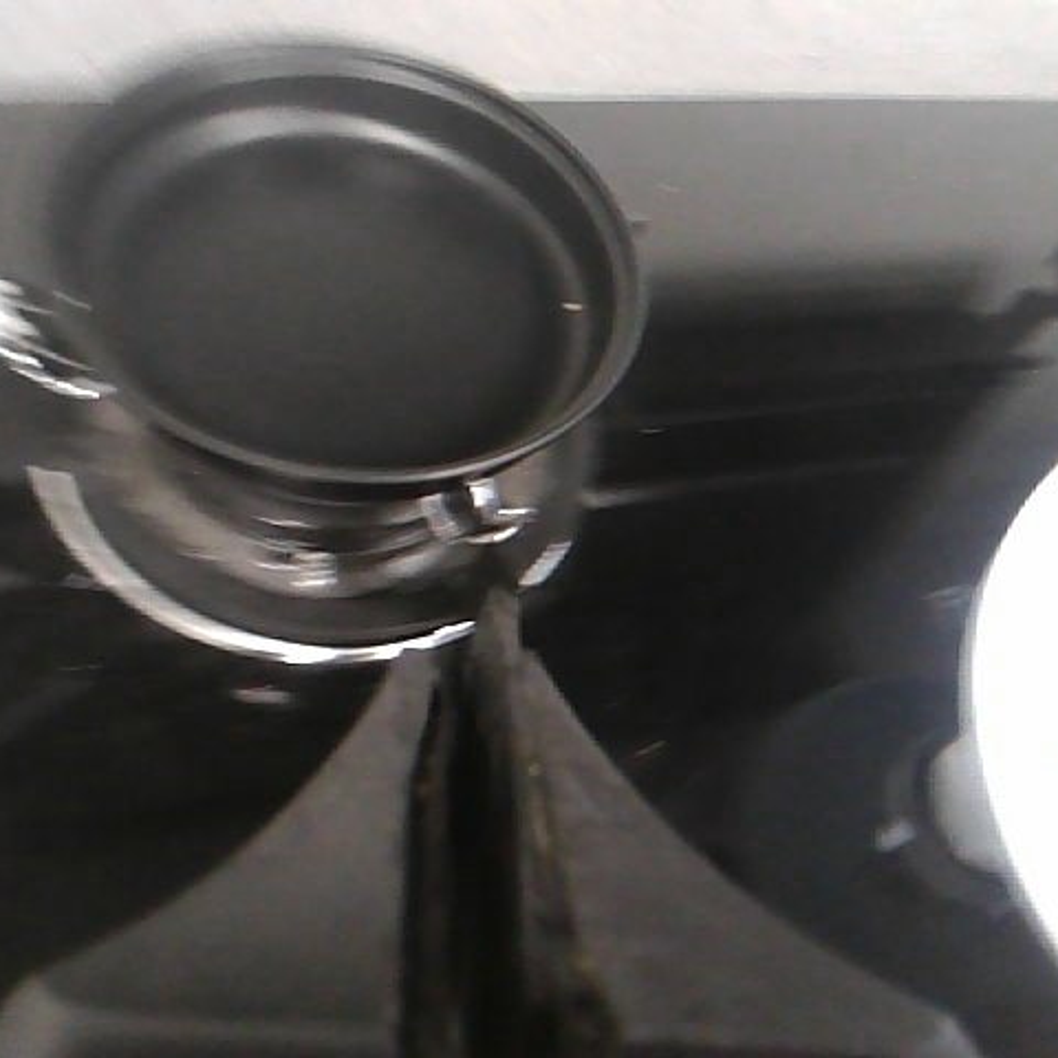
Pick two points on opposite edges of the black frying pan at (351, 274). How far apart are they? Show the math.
True size: about 16.0 cm
Edges: (57, 256), (636, 274)
Size in pixels = sqrt((636 - 57)^2 + (274 - 256)^2) = 579 px
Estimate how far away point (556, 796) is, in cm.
8.5
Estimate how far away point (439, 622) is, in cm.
32.7
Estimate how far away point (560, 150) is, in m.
0.347
